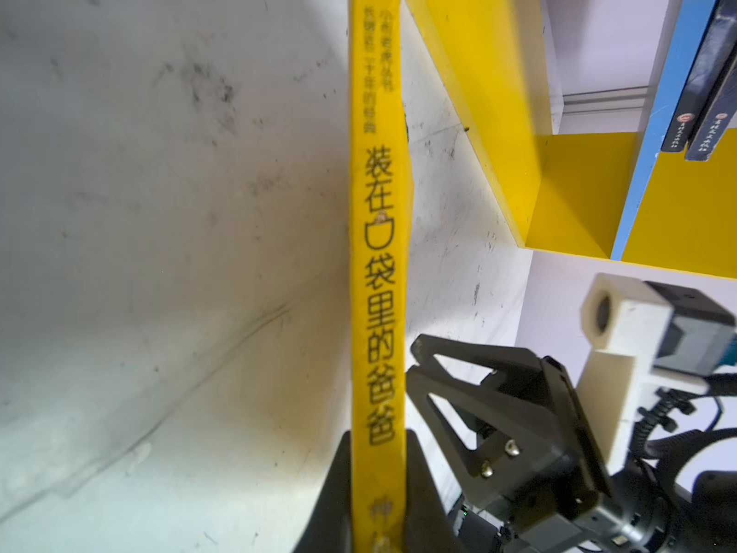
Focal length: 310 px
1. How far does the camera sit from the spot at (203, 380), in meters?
Around 0.131 m.
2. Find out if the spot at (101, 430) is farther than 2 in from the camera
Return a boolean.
True
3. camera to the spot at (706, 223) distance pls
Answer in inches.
Around 15.9 in.
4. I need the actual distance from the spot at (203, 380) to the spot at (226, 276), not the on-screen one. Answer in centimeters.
Around 4.1 cm.
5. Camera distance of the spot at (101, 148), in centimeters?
Around 9.3 cm.
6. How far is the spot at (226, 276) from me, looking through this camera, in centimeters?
Around 13.0 cm.
